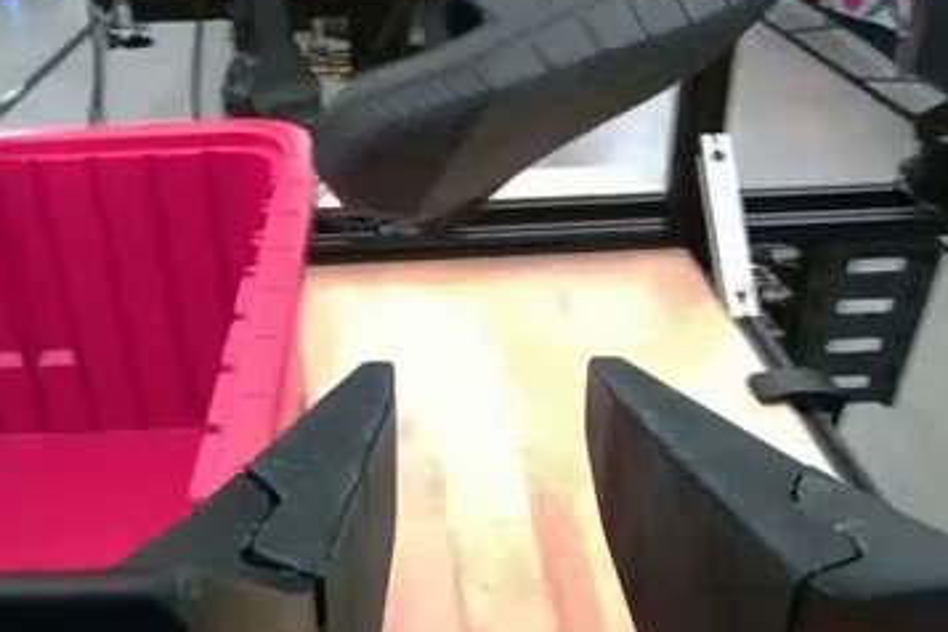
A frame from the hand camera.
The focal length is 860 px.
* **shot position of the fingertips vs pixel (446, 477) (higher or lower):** higher
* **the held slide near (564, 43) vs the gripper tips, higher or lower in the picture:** higher
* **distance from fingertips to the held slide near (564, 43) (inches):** 7
